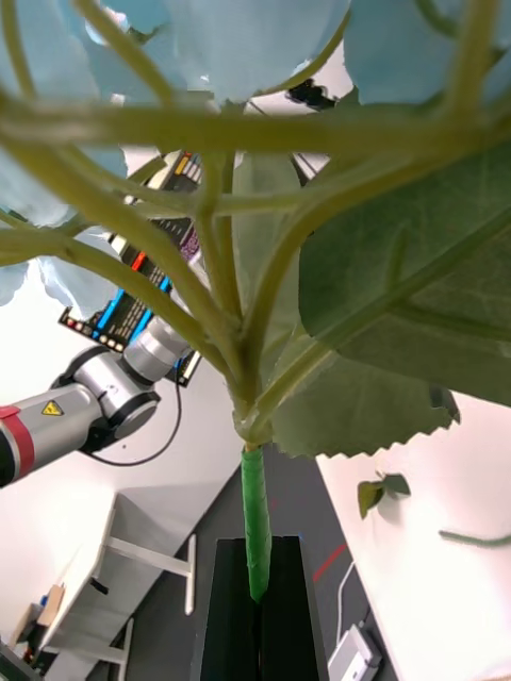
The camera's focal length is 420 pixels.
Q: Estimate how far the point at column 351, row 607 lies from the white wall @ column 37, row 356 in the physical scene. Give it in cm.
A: 183.6 centimeters.
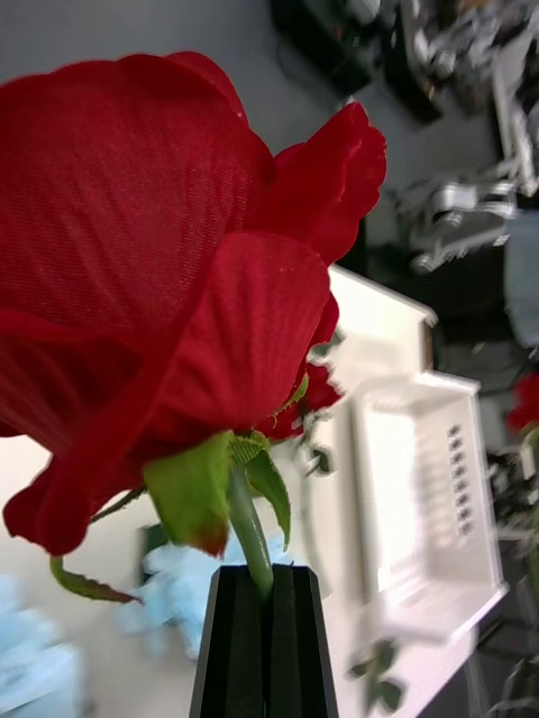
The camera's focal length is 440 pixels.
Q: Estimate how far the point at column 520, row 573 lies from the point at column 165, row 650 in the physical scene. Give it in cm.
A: 379.9 centimeters.
